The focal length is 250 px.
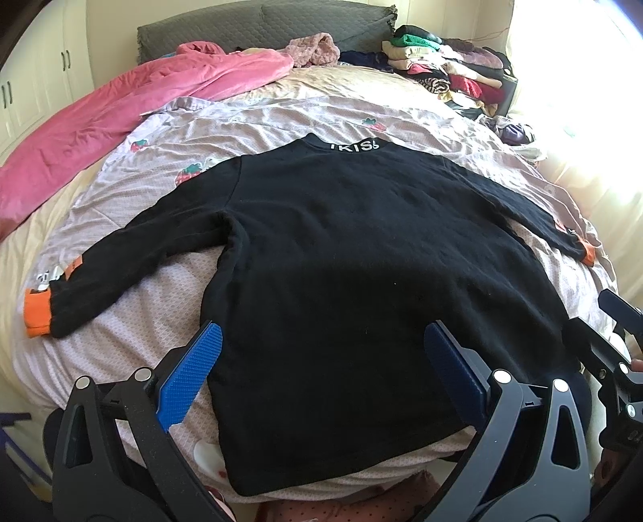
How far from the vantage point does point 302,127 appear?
0.452 m

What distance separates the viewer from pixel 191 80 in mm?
610

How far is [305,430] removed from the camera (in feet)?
0.496

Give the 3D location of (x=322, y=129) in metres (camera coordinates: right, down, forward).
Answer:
(0.002, -0.258, 0.456)

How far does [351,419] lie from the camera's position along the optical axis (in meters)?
0.161

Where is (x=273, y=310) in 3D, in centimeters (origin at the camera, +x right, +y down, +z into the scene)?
(-3.8, 4.4, 19.5)

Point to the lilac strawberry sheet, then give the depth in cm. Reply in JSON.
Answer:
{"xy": [281, 125], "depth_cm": 45.4}

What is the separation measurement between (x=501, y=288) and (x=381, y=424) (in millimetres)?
187

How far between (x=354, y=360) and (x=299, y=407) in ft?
0.188

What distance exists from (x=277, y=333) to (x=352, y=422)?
0.094m

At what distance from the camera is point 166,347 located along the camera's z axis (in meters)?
0.172

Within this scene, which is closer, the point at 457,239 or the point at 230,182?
the point at 457,239

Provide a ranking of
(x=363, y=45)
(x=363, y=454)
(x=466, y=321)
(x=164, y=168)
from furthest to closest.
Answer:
1. (x=363, y=45)
2. (x=164, y=168)
3. (x=466, y=321)
4. (x=363, y=454)

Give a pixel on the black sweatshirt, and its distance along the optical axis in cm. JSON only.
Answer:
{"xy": [362, 249], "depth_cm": 24.3}

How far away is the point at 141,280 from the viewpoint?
0.207 metres

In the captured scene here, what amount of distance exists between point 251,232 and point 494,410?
252 millimetres

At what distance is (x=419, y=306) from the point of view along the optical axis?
204 mm

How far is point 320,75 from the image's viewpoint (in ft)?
3.373

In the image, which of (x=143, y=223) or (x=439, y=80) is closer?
(x=143, y=223)
